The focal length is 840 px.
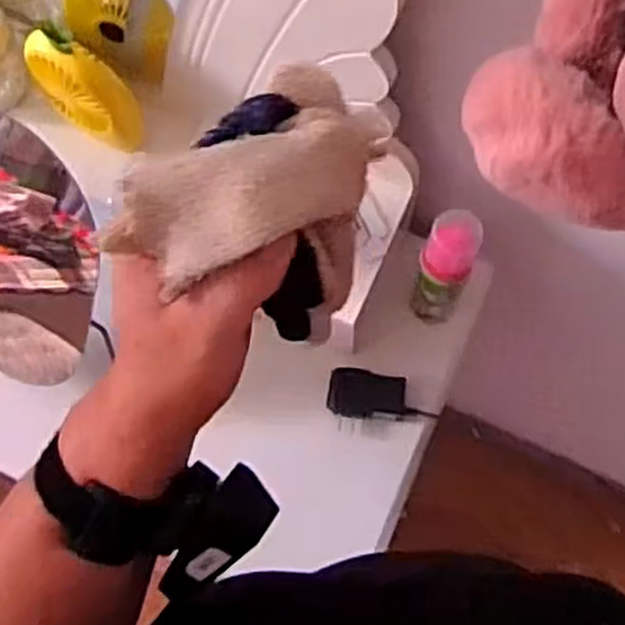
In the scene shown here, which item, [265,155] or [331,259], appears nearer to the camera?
[265,155]

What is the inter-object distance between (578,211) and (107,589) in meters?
0.286

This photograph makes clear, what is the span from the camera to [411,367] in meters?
0.774

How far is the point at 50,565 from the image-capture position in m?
0.372

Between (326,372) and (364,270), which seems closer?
(364,270)

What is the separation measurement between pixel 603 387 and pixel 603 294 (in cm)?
11.7

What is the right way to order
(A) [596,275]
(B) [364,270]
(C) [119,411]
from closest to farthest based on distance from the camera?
(C) [119,411] → (B) [364,270] → (A) [596,275]

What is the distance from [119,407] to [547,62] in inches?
10.04

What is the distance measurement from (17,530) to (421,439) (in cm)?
46.2

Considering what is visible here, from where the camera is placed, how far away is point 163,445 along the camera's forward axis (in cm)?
34.2

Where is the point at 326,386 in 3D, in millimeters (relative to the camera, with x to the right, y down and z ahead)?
(12, 67, 773)

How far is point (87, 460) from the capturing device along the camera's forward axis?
34.9 cm

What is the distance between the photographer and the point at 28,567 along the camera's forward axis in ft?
1.216

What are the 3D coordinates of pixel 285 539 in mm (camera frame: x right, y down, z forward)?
(-24, 198, 753)

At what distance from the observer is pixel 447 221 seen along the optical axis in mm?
659

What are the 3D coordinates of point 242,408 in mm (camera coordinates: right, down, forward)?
(-63, 85, 759)

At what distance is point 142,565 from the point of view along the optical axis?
40.9cm

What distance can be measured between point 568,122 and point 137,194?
21.6cm

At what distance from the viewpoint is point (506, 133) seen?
1.348 feet

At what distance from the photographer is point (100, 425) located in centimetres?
34.8

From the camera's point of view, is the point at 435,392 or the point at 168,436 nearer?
the point at 168,436

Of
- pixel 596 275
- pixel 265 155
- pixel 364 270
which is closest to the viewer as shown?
pixel 265 155

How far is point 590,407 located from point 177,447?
0.740 m
